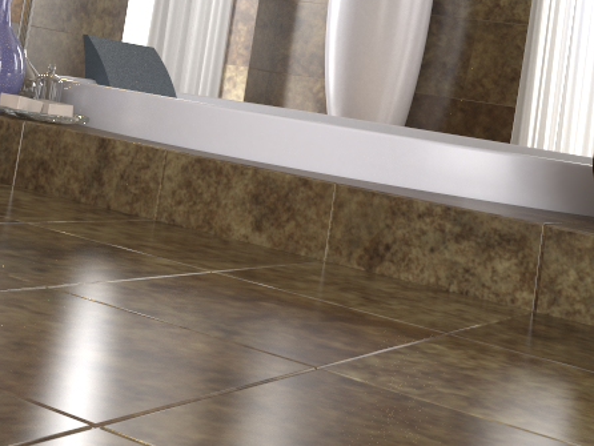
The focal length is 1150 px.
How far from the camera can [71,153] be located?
2.12 m

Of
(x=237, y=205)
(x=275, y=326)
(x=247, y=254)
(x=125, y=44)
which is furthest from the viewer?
(x=125, y=44)

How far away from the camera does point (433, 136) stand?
372cm

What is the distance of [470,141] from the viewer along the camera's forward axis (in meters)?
3.70

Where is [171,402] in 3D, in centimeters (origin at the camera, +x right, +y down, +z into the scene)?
(-10, 13, 93)

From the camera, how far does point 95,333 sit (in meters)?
1.11

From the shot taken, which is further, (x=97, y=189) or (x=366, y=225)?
(x=97, y=189)

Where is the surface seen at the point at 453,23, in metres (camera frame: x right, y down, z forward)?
(0.70, -0.88, 5.14)

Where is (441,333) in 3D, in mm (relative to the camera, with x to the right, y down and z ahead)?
(167, 123, 1427)

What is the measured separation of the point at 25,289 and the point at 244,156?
2.88 feet

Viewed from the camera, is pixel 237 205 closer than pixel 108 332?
No

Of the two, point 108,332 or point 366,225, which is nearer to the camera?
point 108,332

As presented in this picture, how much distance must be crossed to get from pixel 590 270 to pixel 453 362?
19.2 inches

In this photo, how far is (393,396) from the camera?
108 centimetres

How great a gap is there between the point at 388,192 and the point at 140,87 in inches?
62.2

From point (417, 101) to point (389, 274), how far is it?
3.49 metres

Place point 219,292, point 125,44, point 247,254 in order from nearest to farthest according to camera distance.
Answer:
1. point 219,292
2. point 247,254
3. point 125,44

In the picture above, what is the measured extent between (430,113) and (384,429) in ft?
14.2

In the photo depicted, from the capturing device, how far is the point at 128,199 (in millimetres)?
2060

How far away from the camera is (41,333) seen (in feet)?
3.53

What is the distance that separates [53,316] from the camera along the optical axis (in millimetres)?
1155

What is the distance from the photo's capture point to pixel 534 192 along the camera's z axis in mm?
2047

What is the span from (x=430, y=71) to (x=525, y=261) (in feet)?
11.7
